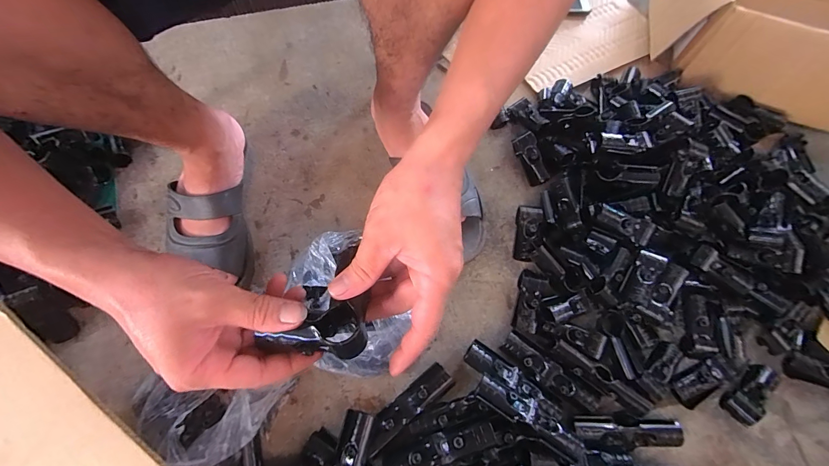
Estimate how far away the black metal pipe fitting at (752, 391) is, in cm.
47.0
